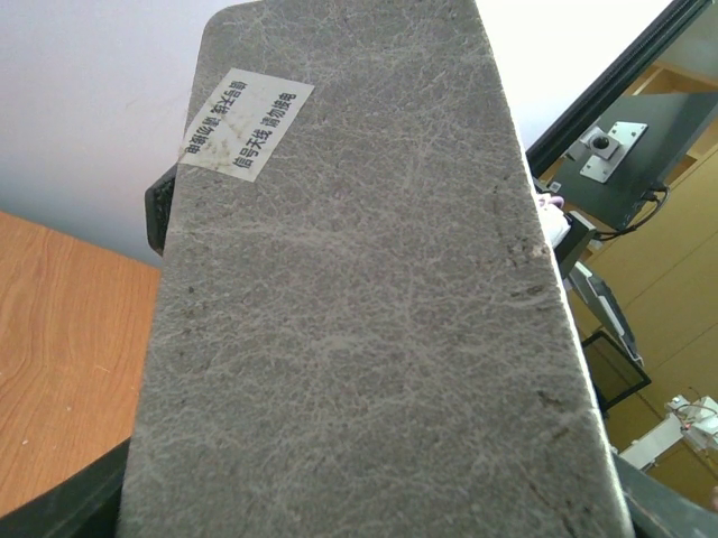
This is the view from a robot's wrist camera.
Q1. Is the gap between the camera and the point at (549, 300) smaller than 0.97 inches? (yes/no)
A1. no

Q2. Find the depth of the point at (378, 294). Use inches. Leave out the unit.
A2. 2.5

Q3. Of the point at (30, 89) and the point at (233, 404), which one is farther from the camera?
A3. point at (30, 89)

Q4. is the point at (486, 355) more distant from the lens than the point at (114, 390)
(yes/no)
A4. no

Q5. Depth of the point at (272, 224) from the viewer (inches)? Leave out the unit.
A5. 2.8

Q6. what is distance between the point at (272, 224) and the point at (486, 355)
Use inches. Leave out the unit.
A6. 1.5

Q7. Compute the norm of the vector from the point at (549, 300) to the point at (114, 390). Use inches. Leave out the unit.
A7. 20.1

